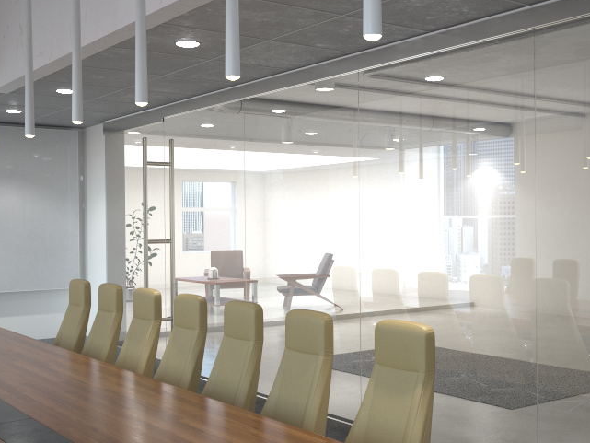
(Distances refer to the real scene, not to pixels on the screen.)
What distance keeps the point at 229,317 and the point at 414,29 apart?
273cm

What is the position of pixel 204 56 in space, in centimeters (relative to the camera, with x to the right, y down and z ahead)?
(-83, -152, 759)

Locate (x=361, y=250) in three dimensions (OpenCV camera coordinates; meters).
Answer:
(0.61, 0.27, 7.44)

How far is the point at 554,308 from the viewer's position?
568 centimetres

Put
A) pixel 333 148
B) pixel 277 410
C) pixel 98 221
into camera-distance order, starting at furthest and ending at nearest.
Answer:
1. pixel 98 221
2. pixel 333 148
3. pixel 277 410

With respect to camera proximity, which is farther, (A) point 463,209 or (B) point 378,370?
(A) point 463,209

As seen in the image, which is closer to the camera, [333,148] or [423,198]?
[423,198]

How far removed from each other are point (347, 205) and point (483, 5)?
2.42 meters

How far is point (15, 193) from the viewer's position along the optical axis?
1242 centimetres

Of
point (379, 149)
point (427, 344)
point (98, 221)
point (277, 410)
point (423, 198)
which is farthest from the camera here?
point (98, 221)

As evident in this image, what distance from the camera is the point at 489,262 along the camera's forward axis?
618cm

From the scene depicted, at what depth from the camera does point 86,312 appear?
325 inches

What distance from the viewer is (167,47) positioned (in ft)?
23.6

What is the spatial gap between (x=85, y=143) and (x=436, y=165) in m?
7.93

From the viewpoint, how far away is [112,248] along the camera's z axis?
12162 millimetres

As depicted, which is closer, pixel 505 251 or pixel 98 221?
pixel 505 251

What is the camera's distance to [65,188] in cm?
1285

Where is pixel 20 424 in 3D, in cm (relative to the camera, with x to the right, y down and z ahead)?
(-146, 108, 442)

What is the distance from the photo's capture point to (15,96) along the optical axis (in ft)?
32.5

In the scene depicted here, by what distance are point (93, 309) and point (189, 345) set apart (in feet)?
22.9

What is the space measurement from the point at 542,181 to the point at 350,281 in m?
2.35

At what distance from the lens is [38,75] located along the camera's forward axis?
27.7 ft

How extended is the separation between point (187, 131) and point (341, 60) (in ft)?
10.4
